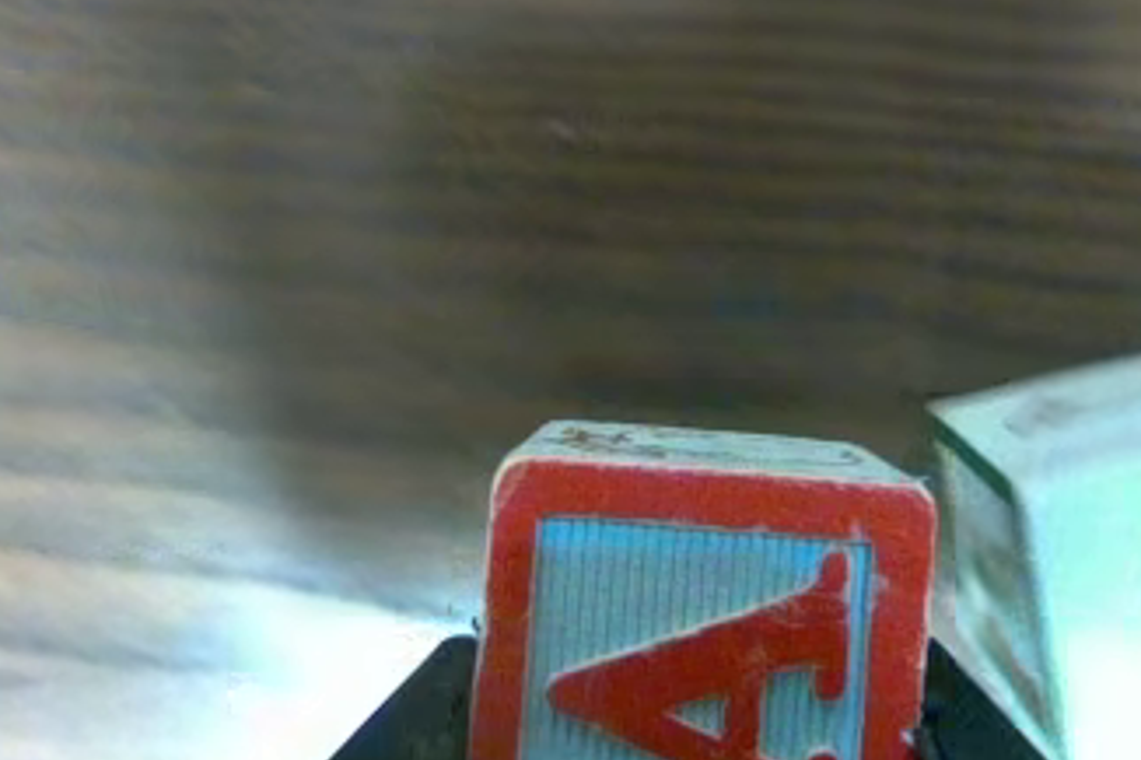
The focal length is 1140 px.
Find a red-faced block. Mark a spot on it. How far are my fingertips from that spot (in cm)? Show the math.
Where the fingertips would meet: pixel (670, 699), depth: about 9.5 cm
Red-faced block: pixel (712, 558), depth: about 7.5 cm
Ahead = object depth - fingertip depth = 7.5 - 9.5 = -2.0 cm
Right of the fingertips: about 0.3 cm
Down from the fingertips: about -1.6 cm
Straight-line distance = sqrt(ahead^2 + right^2 + down^2) = sqrt((-2.0)^2 + 0.3^2 + (-1.6)^2) = 2.6 cm
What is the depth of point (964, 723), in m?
0.076
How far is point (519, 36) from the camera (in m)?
0.114
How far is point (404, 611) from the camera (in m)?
0.122
